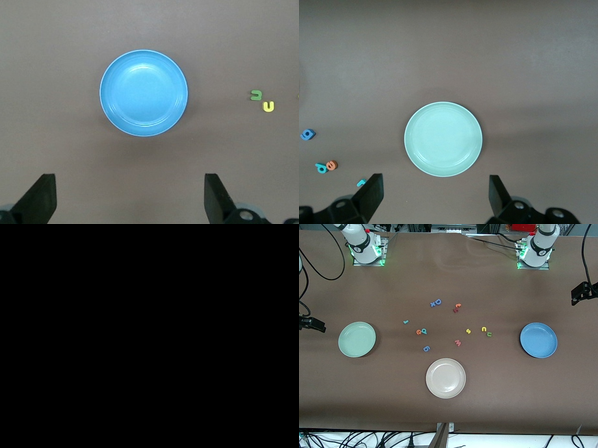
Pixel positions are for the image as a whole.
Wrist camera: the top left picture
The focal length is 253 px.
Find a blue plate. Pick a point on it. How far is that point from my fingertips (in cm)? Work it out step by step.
Where the fingertips would meet: at (131, 179), depth ≈ 16.4 cm
Blue plate: at (144, 93), depth ≈ 58.4 cm
Ahead = object depth - fingertip depth = 58.4 - 16.4 = 42.0 cm
Right of the fingertips ≈ 0.5 cm
Down from the fingertips ≈ -4.1 cm
Straight-line distance = √(ahead² + right² + down²) = √(42.0² + 0.5² + (-4.1)²) = 42.2 cm
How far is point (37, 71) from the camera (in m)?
0.588
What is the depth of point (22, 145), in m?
0.611
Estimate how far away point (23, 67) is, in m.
0.588
